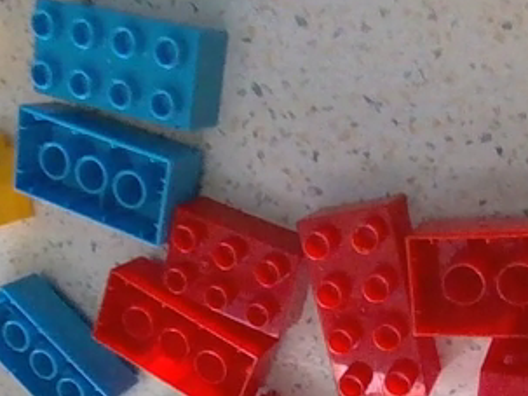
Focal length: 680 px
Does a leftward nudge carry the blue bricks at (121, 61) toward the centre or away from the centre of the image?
away from the centre
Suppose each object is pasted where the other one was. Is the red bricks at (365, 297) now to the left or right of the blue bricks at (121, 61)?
left
